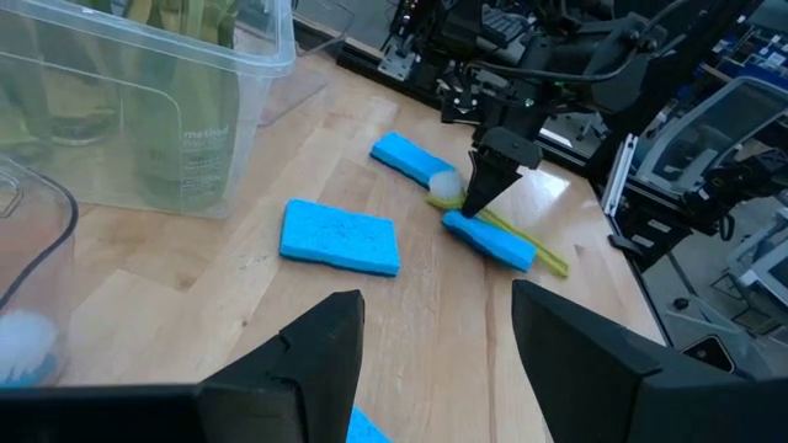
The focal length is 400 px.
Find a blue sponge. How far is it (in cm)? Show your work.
Pixel: (342, 239)
Endpoints: (283, 226), (397, 248)
Apparent size = √((397 - 283)² + (248 - 226)²) = 116 px
Actual size ≈ 10.3 cm
Distance = focal length · actual size / apparent size = 400 · 10.3 / 116 = 35.5 cm
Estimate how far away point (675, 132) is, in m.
2.459
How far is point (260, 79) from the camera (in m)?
0.249
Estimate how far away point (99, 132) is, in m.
0.259
